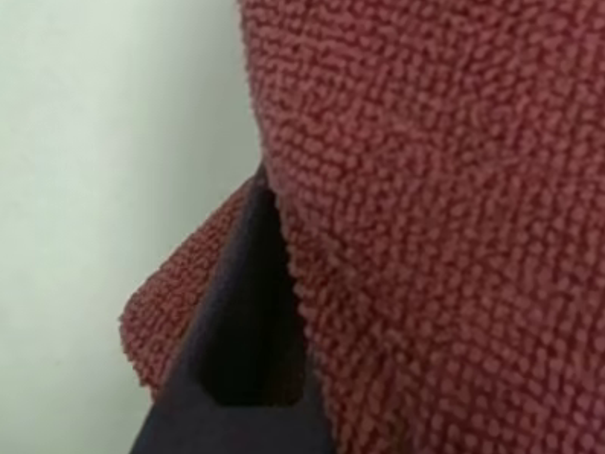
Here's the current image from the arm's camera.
Please tell me the depth of point (156,186) as seen from the camera. [cm] No need to be exact. Answer: Roughly 20 cm.
Guess how far point (90,313) is from the lens. [cm] No need to be exact. Answer: It's 20 cm away.
What distance separates point (197,133) from the camera? [cm] No need to be exact. Answer: 20 cm from the camera.
Quick one: depth of point (69,229)? [cm] No need to be exact. Answer: About 20 cm from the camera.
